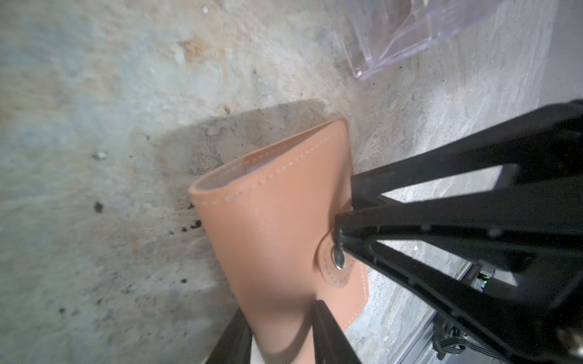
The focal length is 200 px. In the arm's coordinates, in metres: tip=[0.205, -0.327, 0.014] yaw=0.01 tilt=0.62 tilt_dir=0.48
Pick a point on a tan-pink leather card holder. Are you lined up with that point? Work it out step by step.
Tan-pink leather card holder: at (268, 202)
Spot straight below the gripper: (279, 311)
Error right in the image: about -0.009 m
Error up in the image: about 0.051 m
Image right, in the arm's axes = (cos(yaw), sin(yaw)) = (cos(0.01), sin(0.01)) = (1.000, 0.010)
Image up, in the arm's axes = (-sin(yaw), cos(yaw)) = (-0.010, 1.000)
Move = error right * image right + error up * image up = -0.009 * (1.000, 0.010) + 0.051 * (-0.010, 1.000) = (-0.010, 0.051) m
Goal = tip + move = (0.205, -0.327) + (-0.010, 0.051) = (0.195, -0.276) m
Distance to move = sqrt((-0.010)^2 + 0.051^2) = 0.052 m
Lined up (within 0.02 m)? 0.052 >= 0.02, so no
